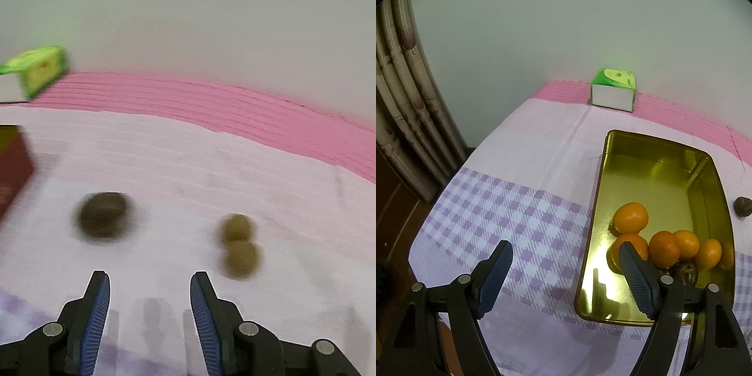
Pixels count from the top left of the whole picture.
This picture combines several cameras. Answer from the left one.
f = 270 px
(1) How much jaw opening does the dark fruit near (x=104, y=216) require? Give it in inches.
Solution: 1.5
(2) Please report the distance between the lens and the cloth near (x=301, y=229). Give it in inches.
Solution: 7.6
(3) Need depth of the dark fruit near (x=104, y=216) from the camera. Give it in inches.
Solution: 7.0
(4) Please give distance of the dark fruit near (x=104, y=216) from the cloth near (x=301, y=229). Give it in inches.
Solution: 6.2
